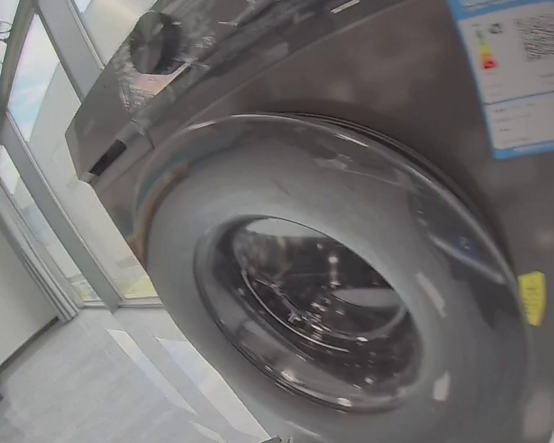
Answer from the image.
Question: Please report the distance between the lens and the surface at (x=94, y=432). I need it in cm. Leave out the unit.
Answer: 96.2

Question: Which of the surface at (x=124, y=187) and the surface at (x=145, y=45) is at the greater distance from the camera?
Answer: surface at (x=124, y=187)

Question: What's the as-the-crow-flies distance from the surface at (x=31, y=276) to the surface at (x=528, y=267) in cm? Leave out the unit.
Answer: 393.9

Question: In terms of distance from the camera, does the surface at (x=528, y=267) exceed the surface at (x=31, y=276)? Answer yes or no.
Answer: no

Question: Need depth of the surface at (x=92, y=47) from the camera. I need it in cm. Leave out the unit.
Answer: 119.1

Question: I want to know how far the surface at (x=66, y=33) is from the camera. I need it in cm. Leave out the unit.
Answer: 109.9

